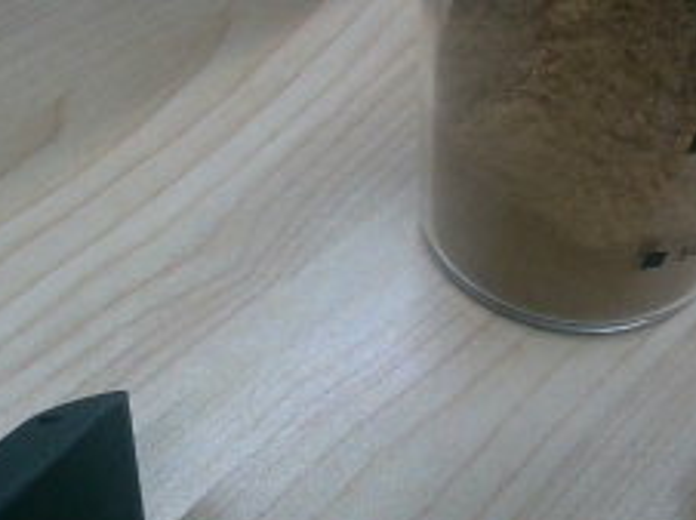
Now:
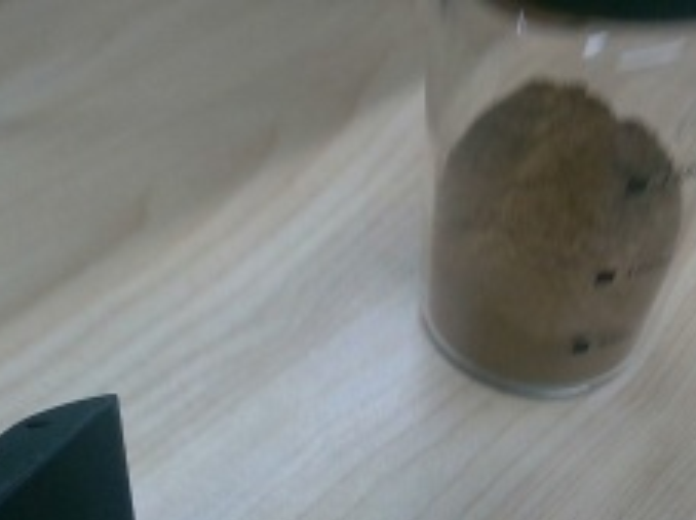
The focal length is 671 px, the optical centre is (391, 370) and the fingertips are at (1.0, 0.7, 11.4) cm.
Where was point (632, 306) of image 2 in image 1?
out of view
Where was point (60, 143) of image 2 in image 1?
out of view
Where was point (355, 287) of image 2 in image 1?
[333, 202]
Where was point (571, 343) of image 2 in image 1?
[638, 254]
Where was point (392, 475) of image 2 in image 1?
[390, 450]
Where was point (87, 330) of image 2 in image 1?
out of view
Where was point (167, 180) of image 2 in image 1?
[91, 80]
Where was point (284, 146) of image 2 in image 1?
[240, 32]
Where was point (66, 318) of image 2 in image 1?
out of view
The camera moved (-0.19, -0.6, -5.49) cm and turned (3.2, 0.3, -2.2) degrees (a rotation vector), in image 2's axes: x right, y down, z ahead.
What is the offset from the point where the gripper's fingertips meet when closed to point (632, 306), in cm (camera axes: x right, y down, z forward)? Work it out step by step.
Match in image 1: out of view, so can't triangulate
Depth ≈ 18.8 cm
Right of the camera = (x - centre x) * depth / focal length = (632 - 391) * 18.8 / 671 = 6.8 cm
Down from the camera = (y - centre y) * depth / focal length = (306 - 370) * 18.8 / 671 = -1.8 cm
From the fingertips = (right, down, depth) - fingertips = (6.8, -1.8, 18.8) - (1.0, 0.7, 11.4) = (5.8, -2.5, 7.4) cm
If I closed now, would that point be between the fingertips? no
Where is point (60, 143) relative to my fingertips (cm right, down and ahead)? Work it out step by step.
Match in image 1: out of view, so can't triangulate
Depth ≈ 27.6 cm
Right of the camera ≈ -13.8 cm
Down from the camera ≈ -9.4 cm
From the fingertips = (right, down, depth) - fingertips = (-13.8, -9.4, 27.6) - (1.0, 0.7, 11.4) = (-14.8, -10.1, 16.2) cm
If I closed now, would that point be between the fingertips? no
